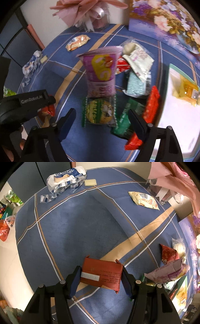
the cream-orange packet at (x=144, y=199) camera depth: 0.170 m
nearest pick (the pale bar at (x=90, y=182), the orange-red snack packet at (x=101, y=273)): the orange-red snack packet
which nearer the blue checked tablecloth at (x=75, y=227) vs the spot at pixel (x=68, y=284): the spot at pixel (x=68, y=284)
